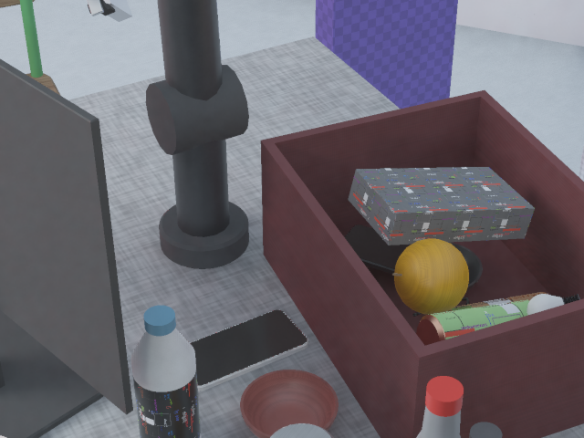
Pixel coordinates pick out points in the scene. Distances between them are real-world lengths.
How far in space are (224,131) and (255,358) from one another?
26.4cm

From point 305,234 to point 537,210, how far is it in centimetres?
29.1

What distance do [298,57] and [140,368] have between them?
0.871 meters

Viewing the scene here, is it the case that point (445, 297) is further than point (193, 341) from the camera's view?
No

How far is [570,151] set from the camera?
3.343m

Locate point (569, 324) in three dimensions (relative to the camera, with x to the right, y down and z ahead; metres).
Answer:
(0.269, 0.102, 1.133)

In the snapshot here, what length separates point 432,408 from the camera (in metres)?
0.953

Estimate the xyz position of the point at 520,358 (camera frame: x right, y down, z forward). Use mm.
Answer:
(221, 135, 1132)

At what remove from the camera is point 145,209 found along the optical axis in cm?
155.0

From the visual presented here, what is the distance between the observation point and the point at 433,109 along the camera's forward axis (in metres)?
1.431

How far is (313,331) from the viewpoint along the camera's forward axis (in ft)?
4.436

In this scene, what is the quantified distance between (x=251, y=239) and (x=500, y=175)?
0.323 m

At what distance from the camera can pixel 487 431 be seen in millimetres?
1095

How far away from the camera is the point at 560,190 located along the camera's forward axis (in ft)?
4.351

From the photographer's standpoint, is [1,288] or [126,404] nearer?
[126,404]

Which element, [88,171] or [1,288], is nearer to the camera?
[88,171]

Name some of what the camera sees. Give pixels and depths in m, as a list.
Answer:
- box (439,204): 1.256 m
- bottle (165,379): 1.121 m

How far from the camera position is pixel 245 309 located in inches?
54.59
